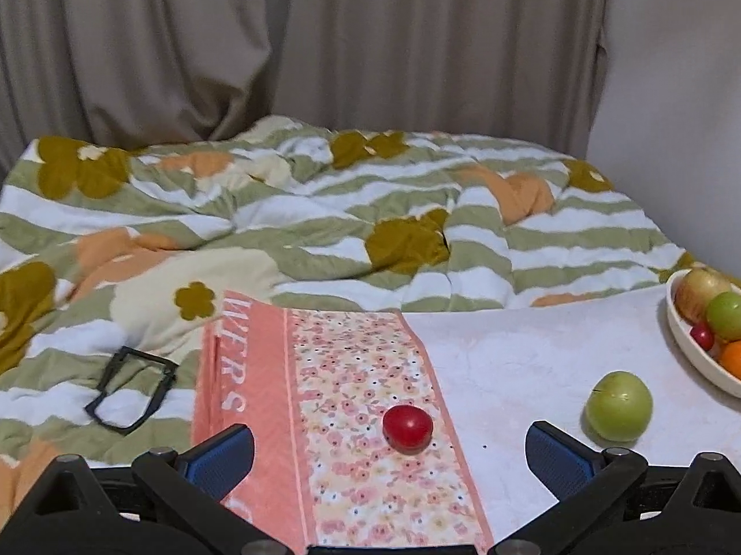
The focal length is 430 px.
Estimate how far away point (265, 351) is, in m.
0.352
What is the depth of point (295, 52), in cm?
105.3
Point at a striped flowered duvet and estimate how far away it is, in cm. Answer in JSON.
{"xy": [334, 216], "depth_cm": 80.0}
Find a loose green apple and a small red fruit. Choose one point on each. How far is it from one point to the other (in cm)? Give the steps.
Loose green apple: pixel (618, 407), depth ~ 28.1 cm
Small red fruit: pixel (406, 427), depth ~ 28.6 cm
Offset across the image ~ 15.6 cm
Depth offset = 28.6 - 28.1 = 0.5 cm
Total distance = sqrt(offset across the image**2 + depth offset**2) = sqrt(15.6**2 + 0.5**2) = 15.6 cm
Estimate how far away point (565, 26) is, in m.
1.110
